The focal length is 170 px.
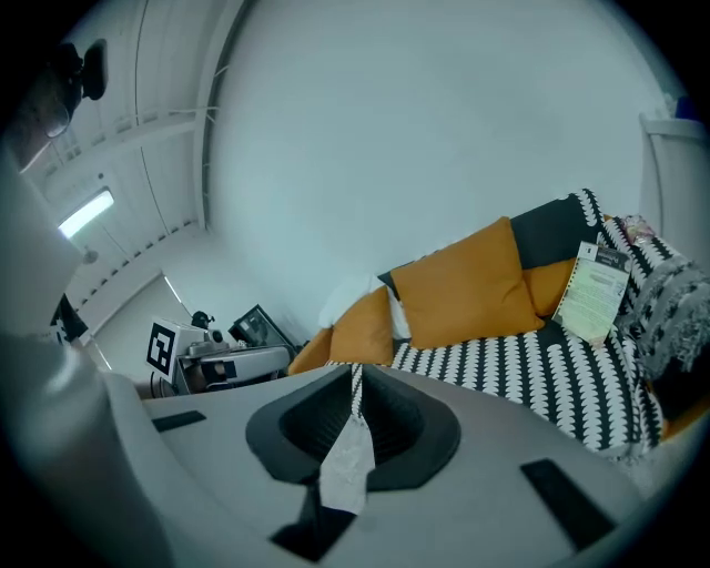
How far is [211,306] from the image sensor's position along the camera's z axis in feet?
6.325

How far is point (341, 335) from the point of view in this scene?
3.290 feet

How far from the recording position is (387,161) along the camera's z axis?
2.050 feet

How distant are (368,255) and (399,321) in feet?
1.337

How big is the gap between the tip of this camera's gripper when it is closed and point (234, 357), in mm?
132

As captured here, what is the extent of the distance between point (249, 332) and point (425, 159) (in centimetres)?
223.0

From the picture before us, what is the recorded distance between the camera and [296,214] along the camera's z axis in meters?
1.088

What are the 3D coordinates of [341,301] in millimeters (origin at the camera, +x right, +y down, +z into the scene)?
(-100, 119, 1082)

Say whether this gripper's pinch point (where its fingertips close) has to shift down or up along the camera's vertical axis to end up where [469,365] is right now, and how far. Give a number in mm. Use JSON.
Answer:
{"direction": "down", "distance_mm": 221}

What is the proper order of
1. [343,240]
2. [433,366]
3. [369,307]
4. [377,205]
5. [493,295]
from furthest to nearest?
1. [343,240]
2. [369,307]
3. [377,205]
4. [433,366]
5. [493,295]

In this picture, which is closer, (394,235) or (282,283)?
(394,235)

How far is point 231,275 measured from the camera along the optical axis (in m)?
2.231

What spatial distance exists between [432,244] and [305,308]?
151.3cm

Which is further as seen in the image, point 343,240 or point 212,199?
point 212,199

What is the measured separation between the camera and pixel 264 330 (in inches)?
72.65

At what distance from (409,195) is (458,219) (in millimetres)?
230

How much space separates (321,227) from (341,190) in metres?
0.297

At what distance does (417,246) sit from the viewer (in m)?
0.780

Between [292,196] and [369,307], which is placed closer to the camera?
[369,307]

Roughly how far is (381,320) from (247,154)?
1.548m

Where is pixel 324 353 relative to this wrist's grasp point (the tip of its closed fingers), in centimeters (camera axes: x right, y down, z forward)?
(-21.9, 44.3, 101.3)

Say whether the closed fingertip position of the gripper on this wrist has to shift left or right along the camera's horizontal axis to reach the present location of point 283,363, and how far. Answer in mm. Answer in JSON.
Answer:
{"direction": "left", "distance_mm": 77}

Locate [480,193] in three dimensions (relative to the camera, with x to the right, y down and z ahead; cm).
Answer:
(47.3, -34.0, 50.9)

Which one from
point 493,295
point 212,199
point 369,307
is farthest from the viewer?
point 212,199

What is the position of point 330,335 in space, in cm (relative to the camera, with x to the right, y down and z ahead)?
(-19.0, 37.8, 116.5)

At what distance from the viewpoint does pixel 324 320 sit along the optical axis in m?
1.163

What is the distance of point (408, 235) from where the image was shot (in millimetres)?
772
